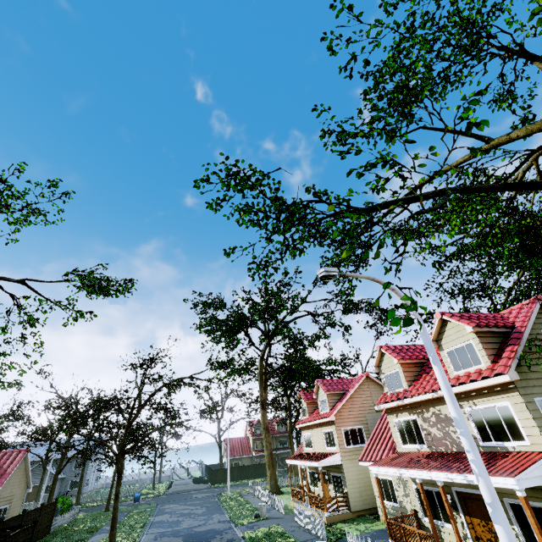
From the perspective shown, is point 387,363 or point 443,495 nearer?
point 443,495

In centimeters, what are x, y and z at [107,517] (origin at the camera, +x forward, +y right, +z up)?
(2858, -1728, -2603)

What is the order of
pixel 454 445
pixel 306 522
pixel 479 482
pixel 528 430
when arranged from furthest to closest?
pixel 306 522 > pixel 454 445 > pixel 528 430 > pixel 479 482

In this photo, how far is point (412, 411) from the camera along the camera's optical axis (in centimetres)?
1445

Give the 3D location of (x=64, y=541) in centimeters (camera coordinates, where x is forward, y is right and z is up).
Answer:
(2092, -1592, -2089)

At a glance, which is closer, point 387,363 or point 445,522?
point 445,522

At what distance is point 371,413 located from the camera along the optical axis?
23.2m

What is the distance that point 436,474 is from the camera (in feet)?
34.6

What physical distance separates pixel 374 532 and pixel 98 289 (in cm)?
2918

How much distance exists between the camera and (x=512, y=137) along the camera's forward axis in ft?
32.6

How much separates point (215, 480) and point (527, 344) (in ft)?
175

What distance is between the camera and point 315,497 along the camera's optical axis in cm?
2069

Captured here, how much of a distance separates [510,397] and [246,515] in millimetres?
23533

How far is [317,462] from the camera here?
2022cm

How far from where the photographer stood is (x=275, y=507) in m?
24.4

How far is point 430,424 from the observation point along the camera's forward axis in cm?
1330

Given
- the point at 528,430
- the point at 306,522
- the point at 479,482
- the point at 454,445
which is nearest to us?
the point at 479,482

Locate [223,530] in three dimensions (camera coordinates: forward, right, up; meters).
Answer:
(20.42, -3.61, -19.56)

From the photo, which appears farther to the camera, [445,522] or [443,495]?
[445,522]

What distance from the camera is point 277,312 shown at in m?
31.0

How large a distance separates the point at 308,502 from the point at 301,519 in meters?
5.06

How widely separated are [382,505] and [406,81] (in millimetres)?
18664

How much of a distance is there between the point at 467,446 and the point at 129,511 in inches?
1631
